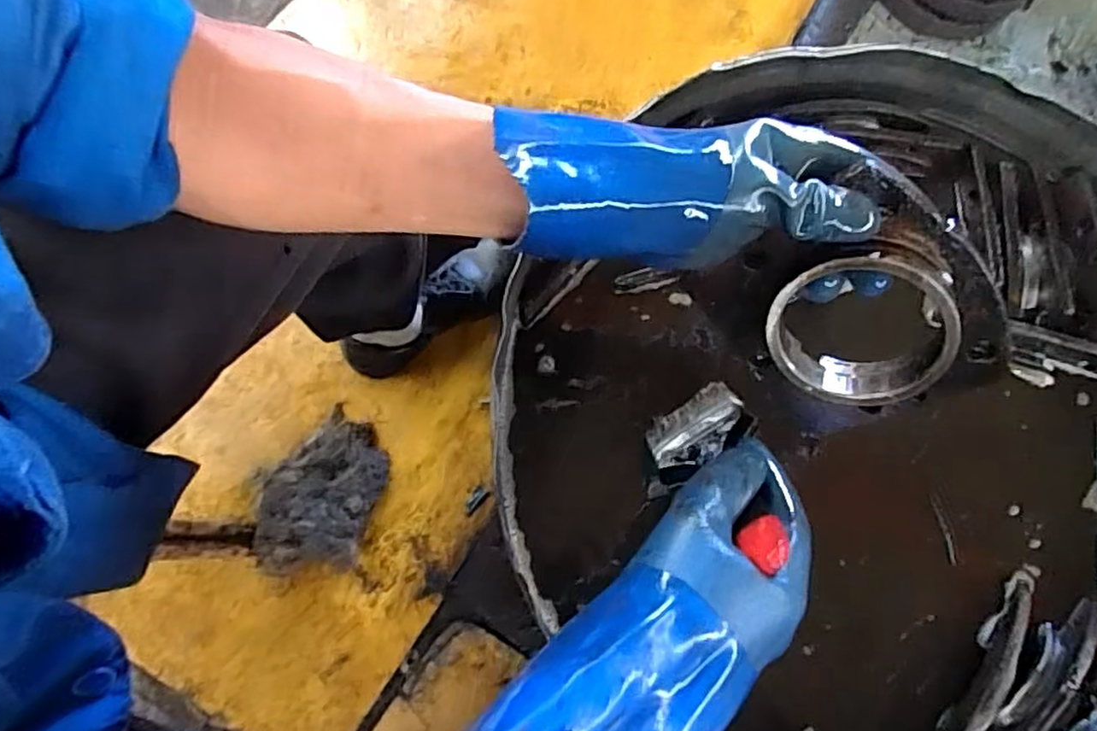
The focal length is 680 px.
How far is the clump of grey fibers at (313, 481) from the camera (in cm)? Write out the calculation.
Edges: (337, 409), (337, 568)
Actual size ≈ 18.6 cm
Size in the image = 568 − 409 = 159 px
Distance = focal length × actual size / size in the image = 680 × 18.6 / 159 = 79.5 cm
